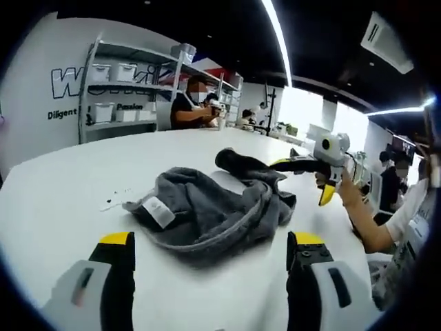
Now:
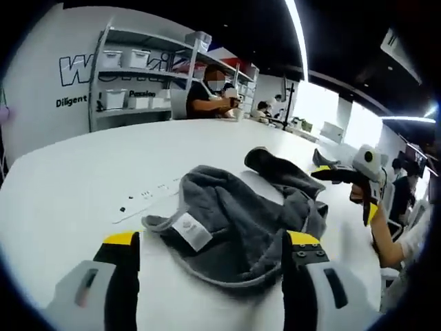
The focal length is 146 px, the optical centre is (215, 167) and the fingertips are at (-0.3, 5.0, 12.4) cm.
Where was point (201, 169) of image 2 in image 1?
[175, 170]
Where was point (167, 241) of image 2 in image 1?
[140, 220]
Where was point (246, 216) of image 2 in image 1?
[206, 202]
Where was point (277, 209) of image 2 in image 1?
[238, 199]
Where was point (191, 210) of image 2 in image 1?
[161, 197]
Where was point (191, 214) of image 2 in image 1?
[158, 198]
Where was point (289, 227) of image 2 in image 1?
[244, 209]
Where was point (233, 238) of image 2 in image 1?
[192, 218]
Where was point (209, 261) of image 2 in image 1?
[172, 233]
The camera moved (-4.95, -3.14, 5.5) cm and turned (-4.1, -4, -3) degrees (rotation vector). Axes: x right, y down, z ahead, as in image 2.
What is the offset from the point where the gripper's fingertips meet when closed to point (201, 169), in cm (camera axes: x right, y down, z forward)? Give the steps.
Same point in image 1: (175, 170)
Lens distortion: too large to triangulate
Depth ≈ 33.8 cm
Right of the camera ≈ -3.1 cm
Down from the camera ≈ 0.7 cm
From the fingertips = (right, down, depth) - fingertips = (-3.1, 0.7, 33.8) - (-0.3, 5.0, 12.4) = (-2.8, -4.3, 21.4) cm
Between the fingers? no
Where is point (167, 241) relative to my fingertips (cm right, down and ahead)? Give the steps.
Same point in image 1: (140, 220)
Lens distortion: large, but it has little effect on this depth
Corrected for the turn = (140, 220) rotated by (4.1, 4, 3) degrees = (152, 203)
Shift in y = 203 - 241 = -38 px
Pixels from centre = 203 - 167 = 36 px
Depth = (focal length · move down - pixels from centre · move ahead) / shift = (146 · (-3.14) - 36 · 5.5) / (-38) = (-458.44 - 198) / (-38) = -656.44 / (-38) = 17.3 cm
Right of the camera ≈ -6.5 cm
Down from the camera ≈ 10.1 cm
From the fingertips = (right, down, depth) - fingertips = (-6.5, 10.1, 17.3) - (-0.3, 5.0, 12.4) = (-6.2, 5.1, 4.9) cm
Between the fingers? no
